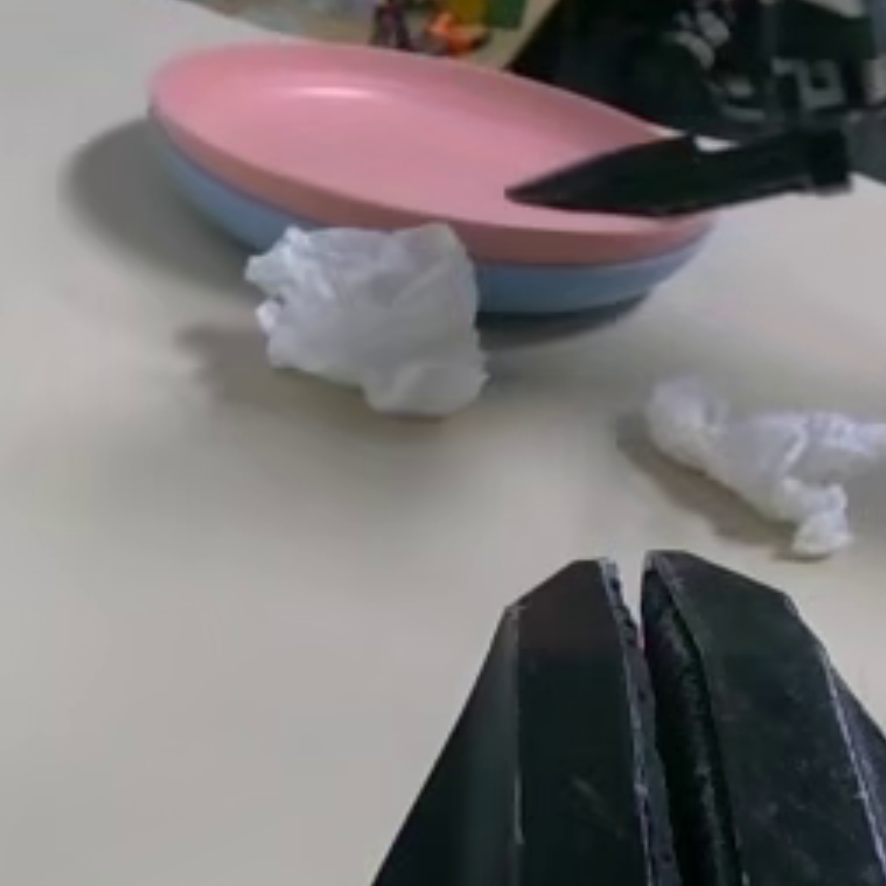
**Question:** Not the length, the width: how wide is the white tissue at (369,306) in mm? No need to be exact. Say it as you would aloud.
**Answer:** fifty-six millimetres

**Question:** How far would I have to move to get from the light blue plate at (516,288) to the white tissue at (369,306) in a straight line in mm? No need to be exact. Say it as you would aloud.
**Answer:** sixty-five millimetres

**Question:** the depth at the light blue plate in mm? No need to be exact. Say it as you would aloud.
**Answer:** four hundred eight millimetres

